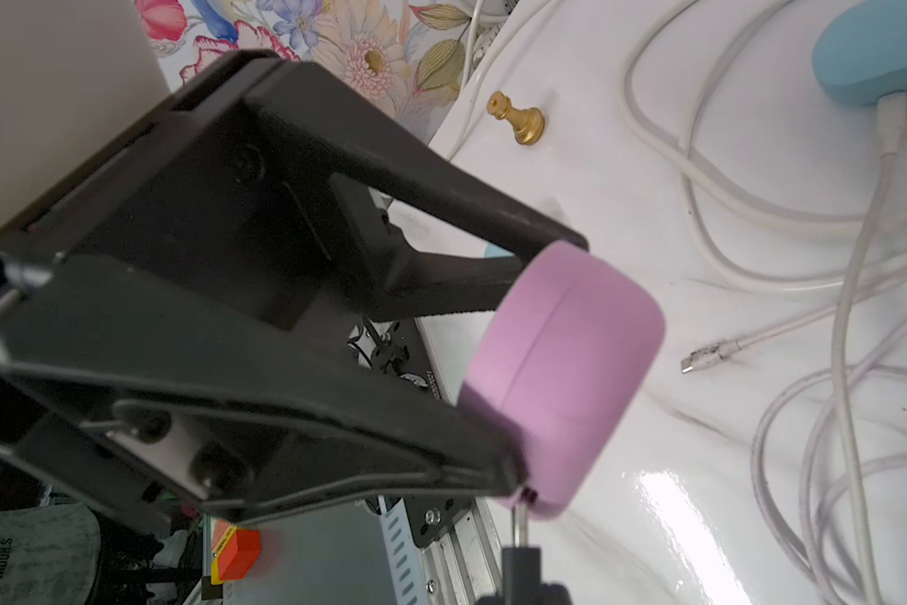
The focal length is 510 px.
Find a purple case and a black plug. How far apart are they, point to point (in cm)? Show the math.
Purple case: pixel (564, 366), depth ≈ 8.5 cm
Black plug: pixel (522, 570), depth ≈ 8.4 cm
Offset across the image ≈ 3.2 cm
Depth offset = 8.5 - 8.4 = 0.1 cm
Distance = sqrt(offset across the image^2 + depth offset^2) = sqrt(3.2^2 + 0.1^2) = 3.2 cm
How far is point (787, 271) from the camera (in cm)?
25.9
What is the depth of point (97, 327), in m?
0.082
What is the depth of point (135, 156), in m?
0.110
